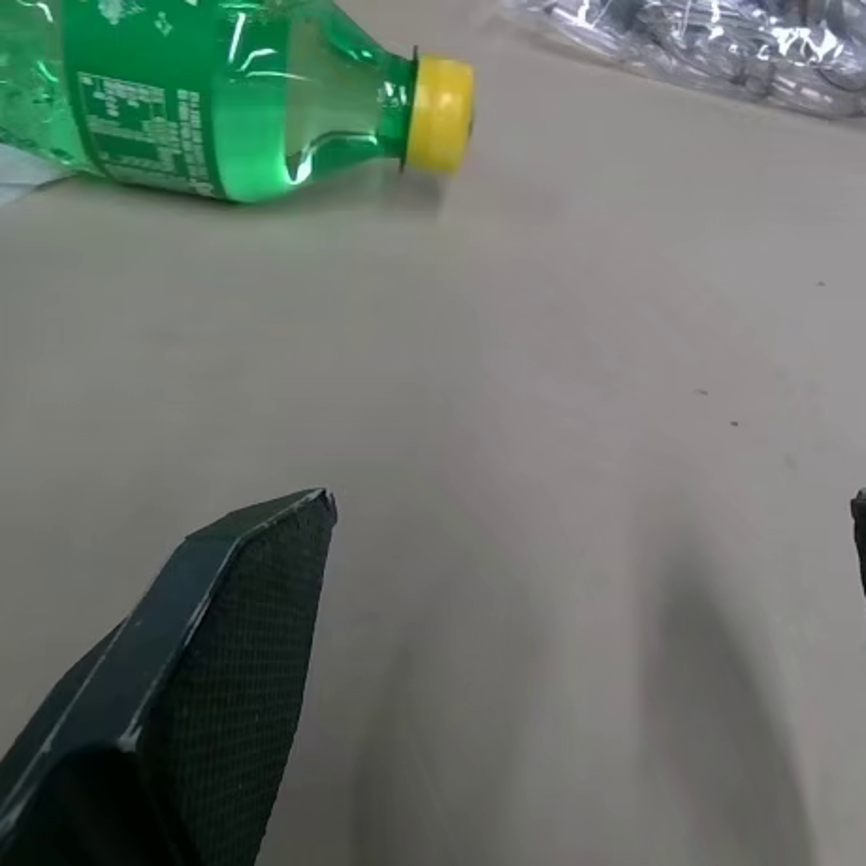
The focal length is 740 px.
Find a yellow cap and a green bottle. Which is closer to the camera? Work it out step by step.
Yellow cap: at (441, 121), depth: about 18.6 cm
Green bottle: at (215, 98), depth: about 16.3 cm
Comparison: 16.3 < 18.6
Closer: green bottle
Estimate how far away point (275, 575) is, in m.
0.081
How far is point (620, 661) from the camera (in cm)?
12.1
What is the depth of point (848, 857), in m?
0.105
